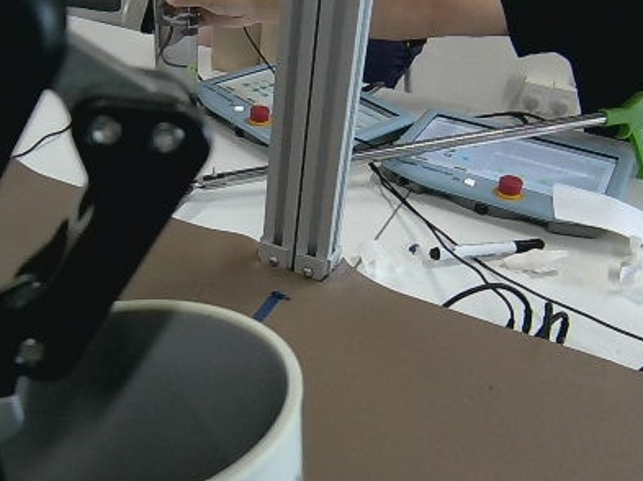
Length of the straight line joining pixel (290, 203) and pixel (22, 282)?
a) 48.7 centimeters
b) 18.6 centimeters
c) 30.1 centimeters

a

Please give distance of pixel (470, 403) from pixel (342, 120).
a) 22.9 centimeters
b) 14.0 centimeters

a

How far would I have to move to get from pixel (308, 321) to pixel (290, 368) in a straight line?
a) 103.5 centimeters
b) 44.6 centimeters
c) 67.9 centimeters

b

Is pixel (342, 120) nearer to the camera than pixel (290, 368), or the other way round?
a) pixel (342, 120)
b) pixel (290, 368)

b

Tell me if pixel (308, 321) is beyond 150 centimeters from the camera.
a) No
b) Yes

a

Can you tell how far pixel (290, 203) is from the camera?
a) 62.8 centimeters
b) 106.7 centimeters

a

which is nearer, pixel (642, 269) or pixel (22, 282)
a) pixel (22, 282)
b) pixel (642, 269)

a

